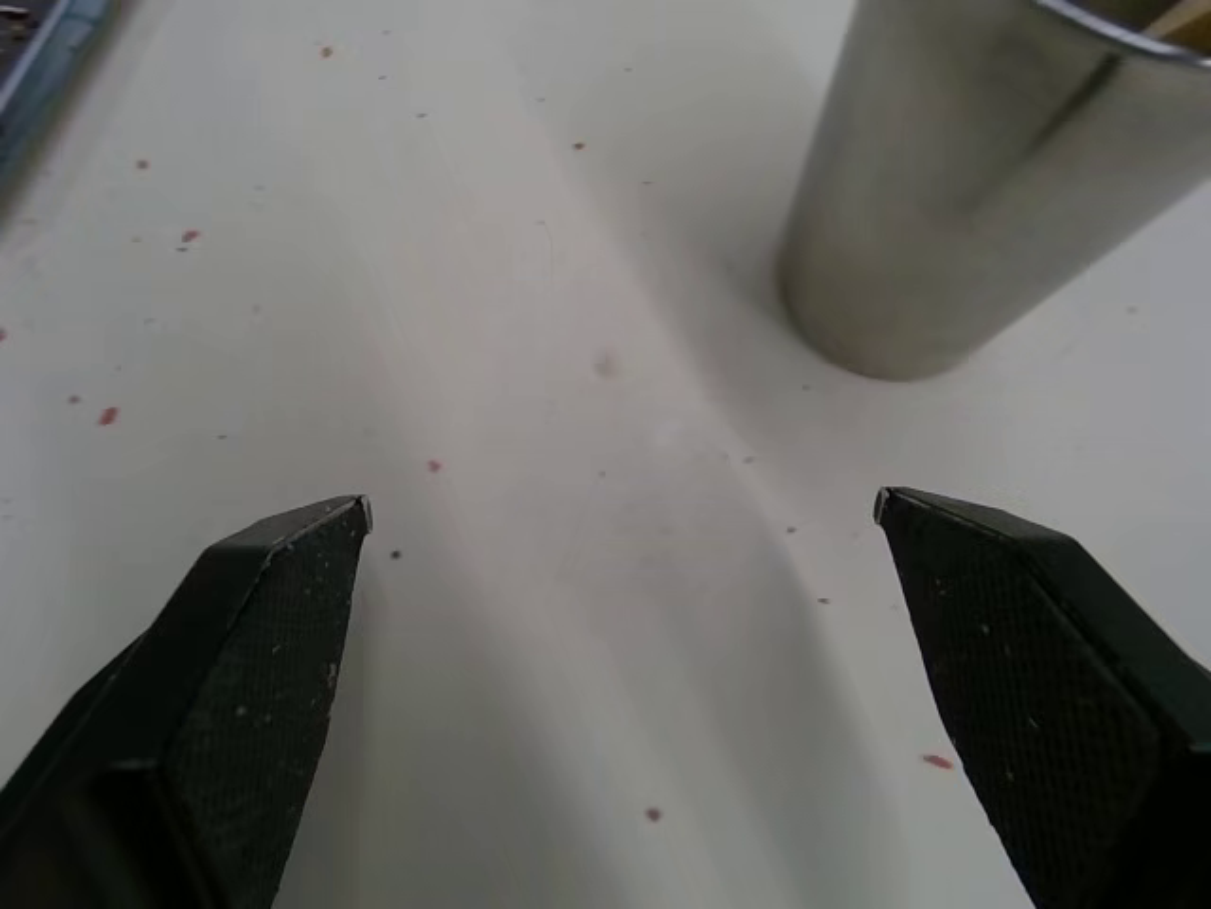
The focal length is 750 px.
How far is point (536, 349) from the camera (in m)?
0.15
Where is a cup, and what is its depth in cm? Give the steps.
Location: (964, 207)
Edges: (797, 190), (1193, 190)
Span in the image = 1193 - 797 = 396 px
Physical span ≈ 5.9 cm
Distance from the camera = focal length * physical span / span in the image = 750 * 5.9 / 396 = 11.2 cm
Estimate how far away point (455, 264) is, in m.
0.16
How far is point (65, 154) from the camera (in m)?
0.16
